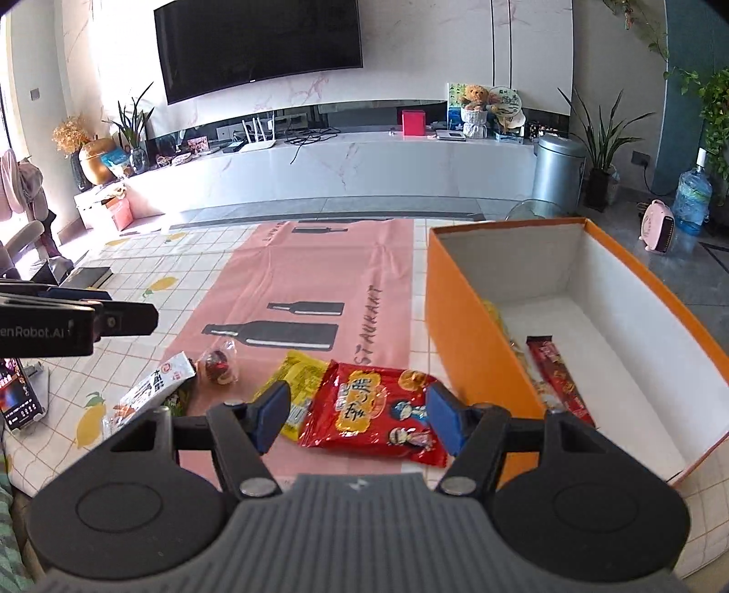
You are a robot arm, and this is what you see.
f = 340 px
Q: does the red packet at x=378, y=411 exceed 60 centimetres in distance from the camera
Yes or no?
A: no
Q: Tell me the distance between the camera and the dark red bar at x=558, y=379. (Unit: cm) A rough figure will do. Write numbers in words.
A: twenty-nine centimetres
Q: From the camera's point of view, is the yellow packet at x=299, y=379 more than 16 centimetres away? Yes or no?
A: yes
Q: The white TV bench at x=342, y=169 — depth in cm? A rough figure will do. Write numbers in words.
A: one hundred sixty-seven centimetres
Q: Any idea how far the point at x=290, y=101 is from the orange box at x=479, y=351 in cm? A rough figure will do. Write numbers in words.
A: one hundred ninety-three centimetres
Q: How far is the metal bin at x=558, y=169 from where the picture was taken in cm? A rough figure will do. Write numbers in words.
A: one hundred thirty-one centimetres
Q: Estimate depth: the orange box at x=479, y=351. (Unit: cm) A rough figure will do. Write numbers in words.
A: twenty-four centimetres
